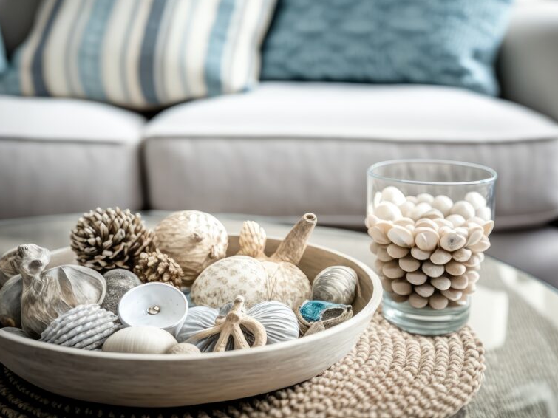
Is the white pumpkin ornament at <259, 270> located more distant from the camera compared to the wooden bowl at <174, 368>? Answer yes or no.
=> yes
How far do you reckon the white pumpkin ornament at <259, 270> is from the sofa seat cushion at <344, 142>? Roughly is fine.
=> approx. 64 cm
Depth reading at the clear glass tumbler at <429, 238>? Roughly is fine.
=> approx. 80 cm
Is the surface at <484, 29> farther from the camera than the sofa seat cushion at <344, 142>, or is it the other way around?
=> the surface at <484, 29>
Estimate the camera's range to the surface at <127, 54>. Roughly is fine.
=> approx. 165 cm
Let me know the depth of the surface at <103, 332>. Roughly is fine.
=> approx. 68 cm
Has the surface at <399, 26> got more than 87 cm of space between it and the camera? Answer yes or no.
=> yes
